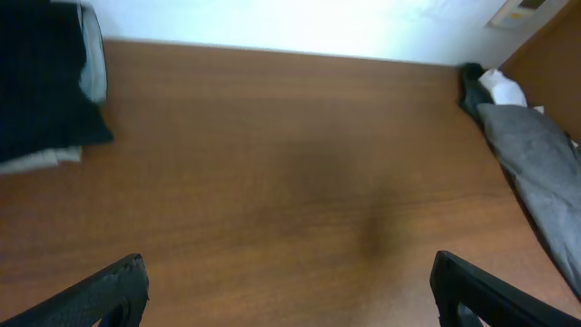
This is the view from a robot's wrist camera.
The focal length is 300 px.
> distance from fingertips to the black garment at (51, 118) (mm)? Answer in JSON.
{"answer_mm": 387}
